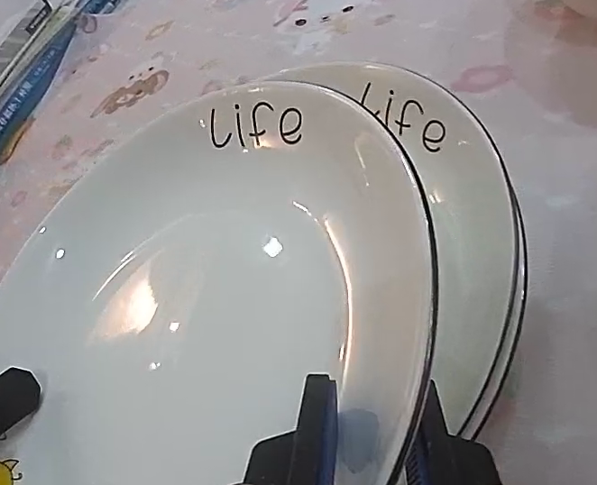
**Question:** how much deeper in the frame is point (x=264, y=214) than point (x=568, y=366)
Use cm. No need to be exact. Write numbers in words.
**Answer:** Four centimetres

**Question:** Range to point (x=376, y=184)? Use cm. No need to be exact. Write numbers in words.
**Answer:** Fifteen centimetres

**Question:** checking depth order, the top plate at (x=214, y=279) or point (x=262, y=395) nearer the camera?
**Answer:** Point (x=262, y=395)

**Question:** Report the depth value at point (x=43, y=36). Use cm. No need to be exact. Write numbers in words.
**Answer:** Fifty-nine centimetres

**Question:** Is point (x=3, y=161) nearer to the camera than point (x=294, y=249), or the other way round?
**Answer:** Point (x=294, y=249)

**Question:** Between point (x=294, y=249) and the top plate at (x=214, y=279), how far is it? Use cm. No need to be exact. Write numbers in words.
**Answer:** Four centimetres

